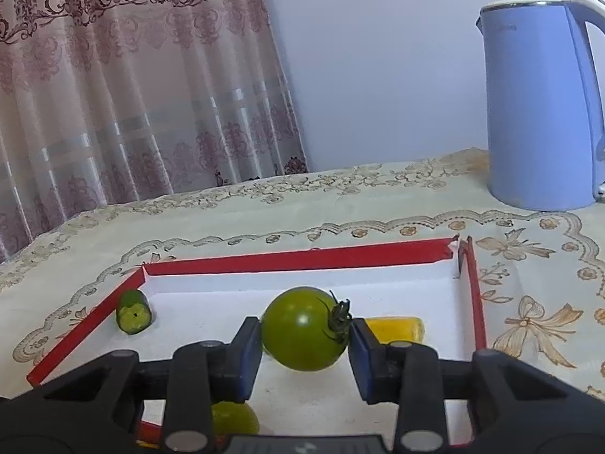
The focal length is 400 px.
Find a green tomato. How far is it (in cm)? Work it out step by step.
Pixel: (305, 325)
Edges: (289, 367), (320, 290)
Apparent size = sqrt((320 - 289)^2 + (367 - 290)^2) = 83 px
True size: about 2.9 cm
Distance = focal length * true size / apparent size = 400 * 2.9 / 83 = 14.0 cm
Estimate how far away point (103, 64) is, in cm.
100.3
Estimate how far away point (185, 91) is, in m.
1.153
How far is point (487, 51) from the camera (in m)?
0.390
